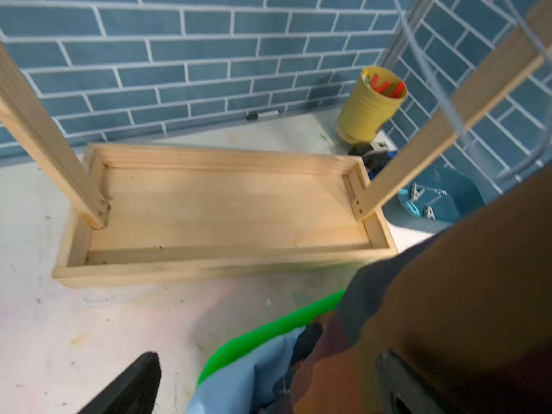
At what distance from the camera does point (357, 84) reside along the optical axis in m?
0.55

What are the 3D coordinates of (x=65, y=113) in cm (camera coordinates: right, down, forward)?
(-37.3, -15.5, 40.3)

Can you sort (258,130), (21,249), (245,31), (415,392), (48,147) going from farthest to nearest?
1. (258,130)
2. (245,31)
3. (21,249)
4. (48,147)
5. (415,392)

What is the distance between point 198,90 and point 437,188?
2.114ft

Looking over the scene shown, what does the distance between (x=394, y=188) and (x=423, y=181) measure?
0.27m

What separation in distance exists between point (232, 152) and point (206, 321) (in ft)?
1.02

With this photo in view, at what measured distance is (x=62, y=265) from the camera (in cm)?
30.1

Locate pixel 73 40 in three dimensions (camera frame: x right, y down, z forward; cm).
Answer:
(-30.0, -23.1, 34.6)

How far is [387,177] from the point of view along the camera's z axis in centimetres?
44.6

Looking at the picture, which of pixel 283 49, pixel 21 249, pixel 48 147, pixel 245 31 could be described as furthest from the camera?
pixel 283 49

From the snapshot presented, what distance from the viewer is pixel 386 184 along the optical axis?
0.45 m

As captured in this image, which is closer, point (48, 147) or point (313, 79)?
point (48, 147)

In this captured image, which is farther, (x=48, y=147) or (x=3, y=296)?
(x=3, y=296)

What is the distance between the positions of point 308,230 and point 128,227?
33.8cm

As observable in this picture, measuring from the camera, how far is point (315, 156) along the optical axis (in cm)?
54.5

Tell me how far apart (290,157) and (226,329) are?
0.35m

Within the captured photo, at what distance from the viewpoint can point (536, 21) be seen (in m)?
0.26

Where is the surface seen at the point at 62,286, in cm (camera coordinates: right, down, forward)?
(-32.1, 11.2, 32.8)

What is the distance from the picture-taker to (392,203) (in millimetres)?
521

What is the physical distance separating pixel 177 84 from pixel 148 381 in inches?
20.38

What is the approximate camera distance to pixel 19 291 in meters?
0.31

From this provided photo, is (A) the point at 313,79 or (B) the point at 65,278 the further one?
(A) the point at 313,79

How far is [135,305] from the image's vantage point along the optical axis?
1.124 ft
